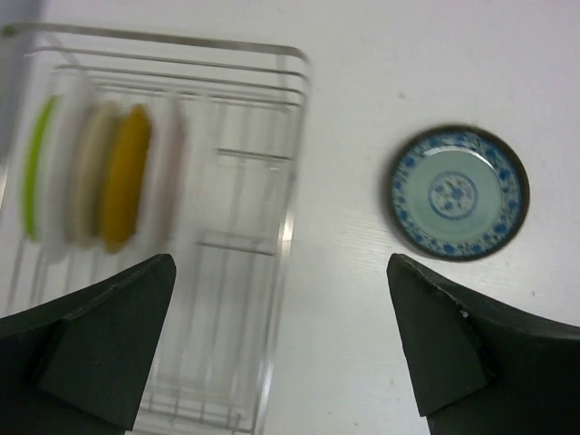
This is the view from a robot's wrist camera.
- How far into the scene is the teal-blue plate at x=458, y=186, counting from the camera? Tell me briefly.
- 390 millimetres.
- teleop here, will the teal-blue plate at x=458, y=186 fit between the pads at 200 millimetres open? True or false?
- True
